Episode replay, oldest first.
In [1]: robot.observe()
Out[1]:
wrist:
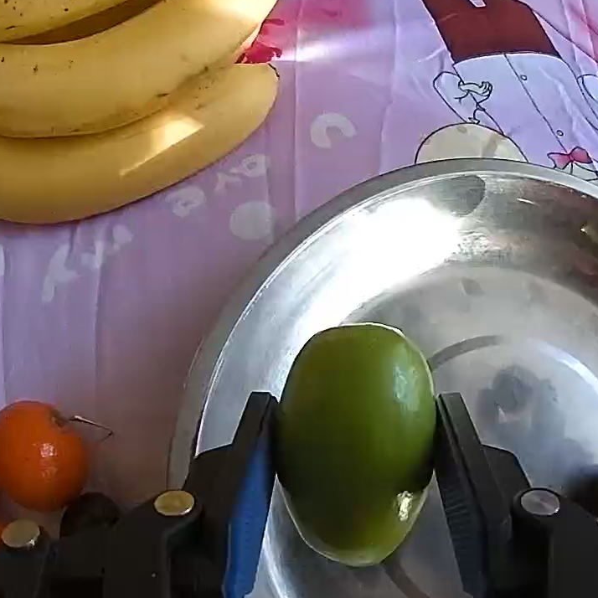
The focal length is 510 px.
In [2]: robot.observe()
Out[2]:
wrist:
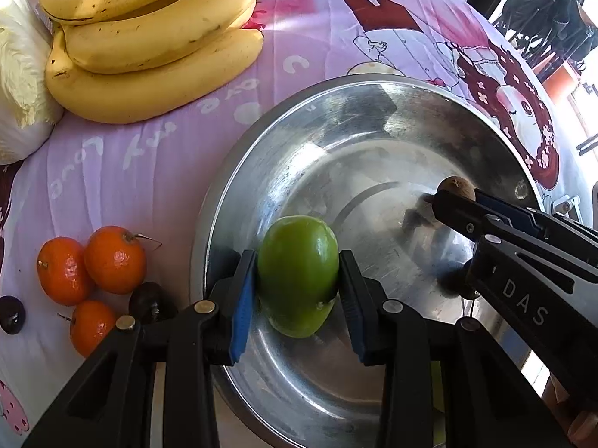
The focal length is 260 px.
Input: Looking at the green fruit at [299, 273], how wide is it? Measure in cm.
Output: 3.4cm.
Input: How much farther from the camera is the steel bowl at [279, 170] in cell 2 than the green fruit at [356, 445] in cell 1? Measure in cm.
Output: 4.1cm.
